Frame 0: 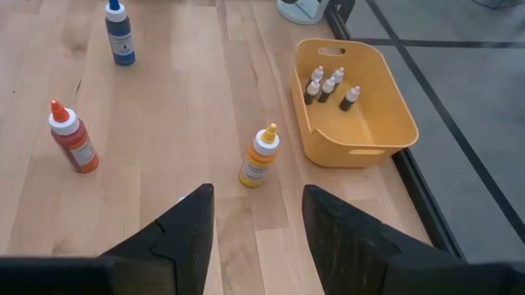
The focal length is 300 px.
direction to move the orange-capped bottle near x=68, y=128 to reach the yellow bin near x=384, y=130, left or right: right
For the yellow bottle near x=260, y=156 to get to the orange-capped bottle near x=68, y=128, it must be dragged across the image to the left.
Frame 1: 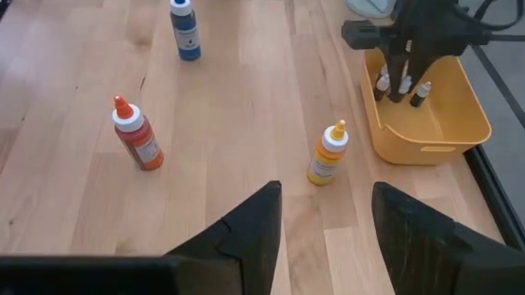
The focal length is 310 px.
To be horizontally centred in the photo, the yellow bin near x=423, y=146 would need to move left.
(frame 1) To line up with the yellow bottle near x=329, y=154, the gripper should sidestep right.
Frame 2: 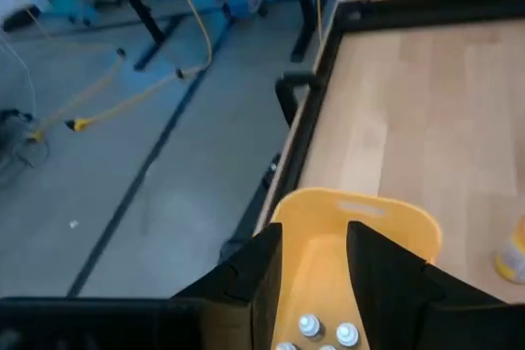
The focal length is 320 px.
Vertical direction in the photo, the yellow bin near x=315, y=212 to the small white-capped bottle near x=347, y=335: down.
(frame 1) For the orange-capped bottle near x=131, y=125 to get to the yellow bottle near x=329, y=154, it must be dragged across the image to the right.
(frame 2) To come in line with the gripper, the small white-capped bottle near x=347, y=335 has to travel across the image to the left.
